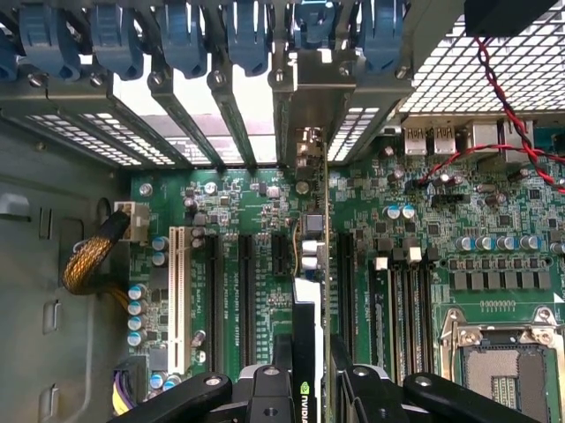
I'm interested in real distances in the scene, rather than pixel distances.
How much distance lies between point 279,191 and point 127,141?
0.10 m

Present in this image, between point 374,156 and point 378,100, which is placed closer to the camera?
point 378,100

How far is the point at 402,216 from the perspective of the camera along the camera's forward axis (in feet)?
0.72

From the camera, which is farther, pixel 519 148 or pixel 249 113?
pixel 519 148

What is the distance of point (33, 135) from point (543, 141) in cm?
27.9

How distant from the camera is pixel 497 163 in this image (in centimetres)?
20.9

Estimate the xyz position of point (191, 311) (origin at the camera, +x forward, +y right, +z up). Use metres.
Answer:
(0.216, -0.056, -0.060)

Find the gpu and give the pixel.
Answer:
(312, 256)

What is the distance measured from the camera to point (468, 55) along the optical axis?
0.435ft

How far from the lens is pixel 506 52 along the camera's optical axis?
0.13 meters

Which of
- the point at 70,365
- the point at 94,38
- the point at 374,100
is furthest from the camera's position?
the point at 70,365

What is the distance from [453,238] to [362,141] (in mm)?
97

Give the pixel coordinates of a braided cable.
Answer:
[88,264]

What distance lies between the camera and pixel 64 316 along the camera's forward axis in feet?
0.54

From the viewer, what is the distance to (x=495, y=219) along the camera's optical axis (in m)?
0.22

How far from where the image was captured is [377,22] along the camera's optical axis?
10.0 centimetres

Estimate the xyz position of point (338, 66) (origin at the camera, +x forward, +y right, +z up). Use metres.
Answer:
(0.115, 0.019, 0.050)

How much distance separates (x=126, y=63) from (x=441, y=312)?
8.35 inches

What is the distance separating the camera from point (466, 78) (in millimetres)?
151
